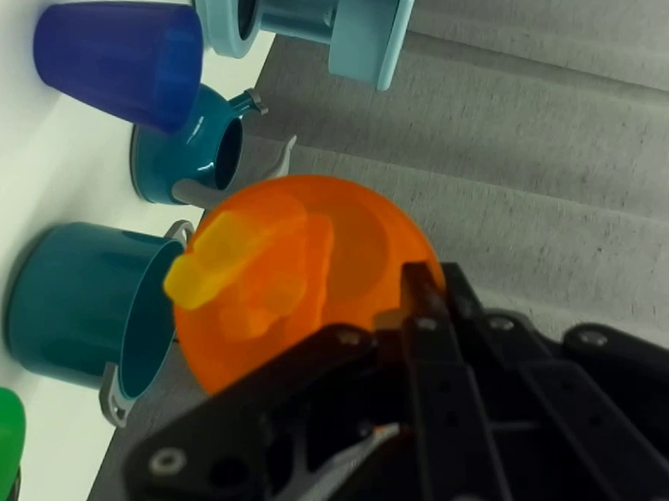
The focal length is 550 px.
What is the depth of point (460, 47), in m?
1.369
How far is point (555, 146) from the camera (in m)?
1.197
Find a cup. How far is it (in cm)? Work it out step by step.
Pixel: (119, 50)
Opposite edges: (33, 54), (200, 71)
Apparent size = sqrt((200 - 33)**2 + (71 - 54)**2) = 168 px
Actual size ~ 10.1 cm
Depth = focal length * actual size / apparent size = 550 * 10.1 / 168 = 33.1 cm
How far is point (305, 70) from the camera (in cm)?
125.7
